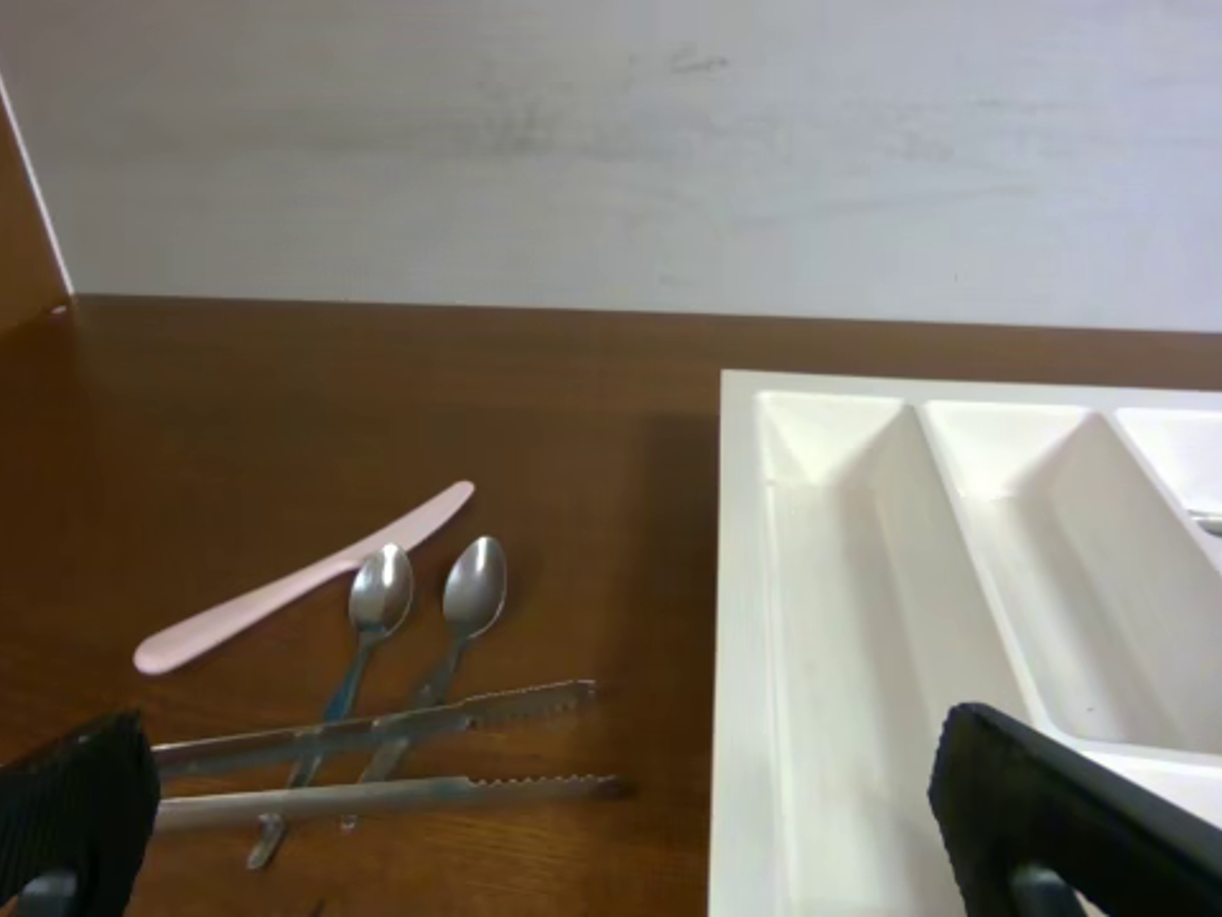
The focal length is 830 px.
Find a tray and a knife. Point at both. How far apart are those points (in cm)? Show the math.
Tray: at (968, 559), depth ≈ 30.4 cm
Knife: at (176, 645), depth ≈ 34.5 cm
Offset across the image ≈ 31.4 cm
Depth offset = 34.5 − 30.4 = 4.1 cm
Total distance = √(offset across the image² + depth offset²) = √(31.4² + 4.1²) = 31.7 cm
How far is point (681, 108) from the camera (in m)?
0.536
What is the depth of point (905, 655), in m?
0.332
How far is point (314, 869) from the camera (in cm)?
26.1
